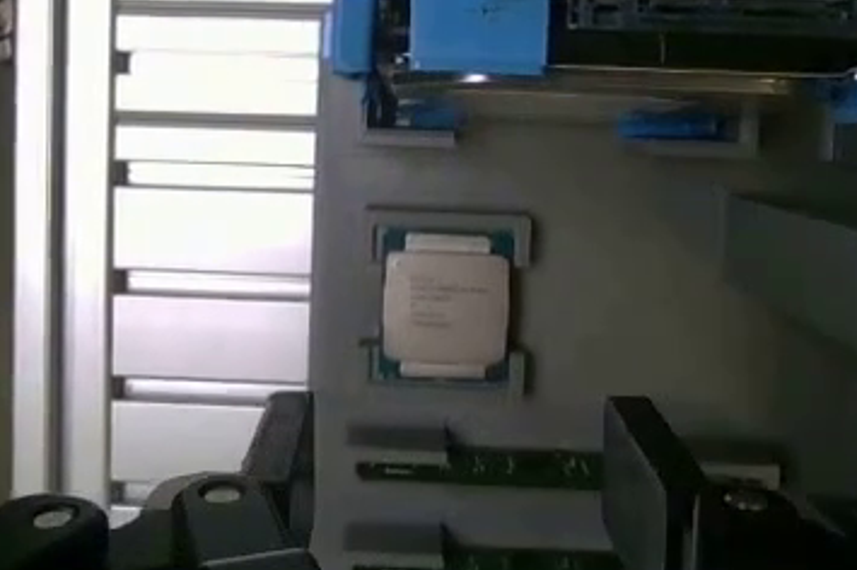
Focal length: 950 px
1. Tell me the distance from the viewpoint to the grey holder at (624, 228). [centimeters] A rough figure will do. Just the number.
33
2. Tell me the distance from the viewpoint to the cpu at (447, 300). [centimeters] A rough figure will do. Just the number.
32
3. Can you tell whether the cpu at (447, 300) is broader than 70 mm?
Nope.
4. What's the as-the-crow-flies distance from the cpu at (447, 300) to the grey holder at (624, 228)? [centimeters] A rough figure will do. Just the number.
7
